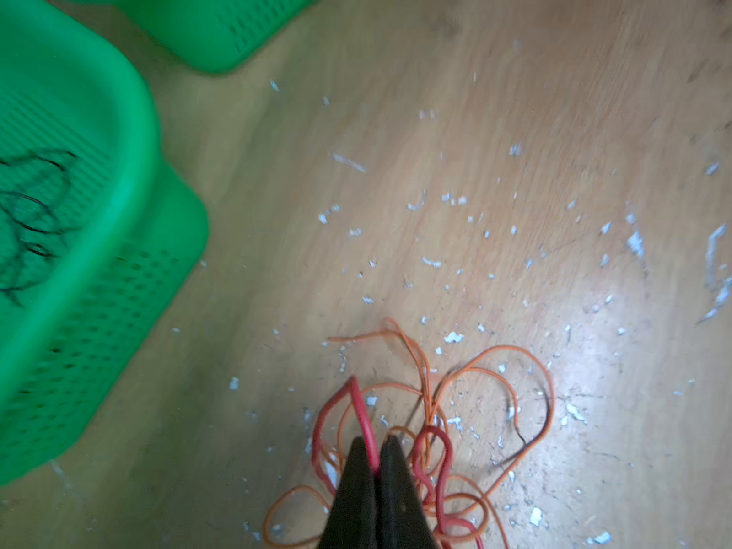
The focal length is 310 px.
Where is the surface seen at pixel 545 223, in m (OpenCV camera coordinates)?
(0.112, -0.029, 0.189)

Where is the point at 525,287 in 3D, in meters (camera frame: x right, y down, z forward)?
(0.097, 0.008, 0.184)

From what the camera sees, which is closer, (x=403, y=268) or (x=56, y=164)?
(x=403, y=268)

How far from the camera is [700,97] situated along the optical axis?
7.36 inches

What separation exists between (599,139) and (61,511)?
418 mm

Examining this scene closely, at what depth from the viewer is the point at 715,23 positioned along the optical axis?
19.4 centimetres

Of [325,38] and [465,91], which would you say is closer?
[465,91]

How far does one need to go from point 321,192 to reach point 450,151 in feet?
0.302

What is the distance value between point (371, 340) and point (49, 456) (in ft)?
0.692

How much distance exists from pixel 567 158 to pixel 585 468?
0.171m

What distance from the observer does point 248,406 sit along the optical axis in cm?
19.9

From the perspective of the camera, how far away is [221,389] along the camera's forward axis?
0.671 ft

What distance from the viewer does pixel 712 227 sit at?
0.565 feet

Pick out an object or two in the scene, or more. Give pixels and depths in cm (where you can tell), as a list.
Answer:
- orange cable (429,404)
- worktop (539,142): 19.9 cm

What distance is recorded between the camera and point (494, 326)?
0.183m

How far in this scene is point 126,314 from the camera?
7.07 inches

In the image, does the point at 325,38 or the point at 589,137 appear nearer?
the point at 589,137

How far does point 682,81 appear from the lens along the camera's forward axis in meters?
0.190
